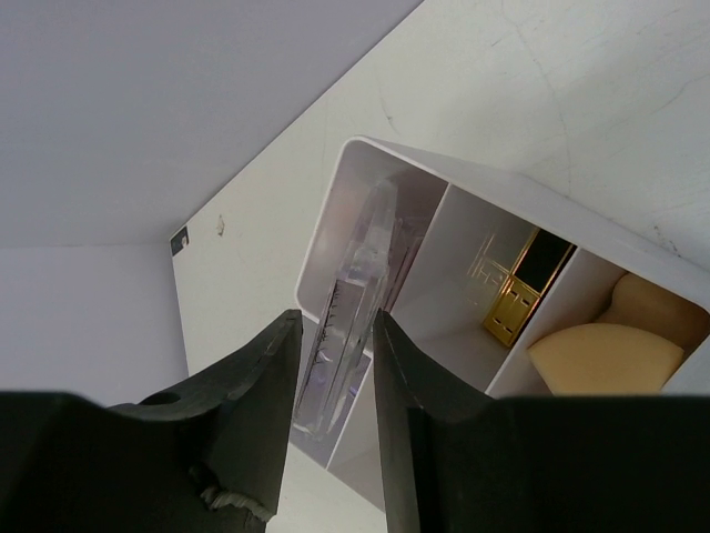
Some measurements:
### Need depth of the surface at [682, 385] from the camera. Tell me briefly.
Measured from the camera, the surface at [682, 385] is 15.7 centimetres away.

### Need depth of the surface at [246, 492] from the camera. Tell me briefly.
Measured from the camera, the surface at [246, 492] is 7.9 centimetres away.

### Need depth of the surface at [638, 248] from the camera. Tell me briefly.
Measured from the camera, the surface at [638, 248] is 20.5 centimetres away.

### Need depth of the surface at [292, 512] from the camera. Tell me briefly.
Measured from the camera, the surface at [292, 512] is 54.5 centimetres away.

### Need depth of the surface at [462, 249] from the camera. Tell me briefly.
Measured from the camera, the surface at [462, 249] is 20.8 centimetres away.

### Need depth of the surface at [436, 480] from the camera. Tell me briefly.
Measured from the camera, the surface at [436, 480] is 5.7 centimetres away.

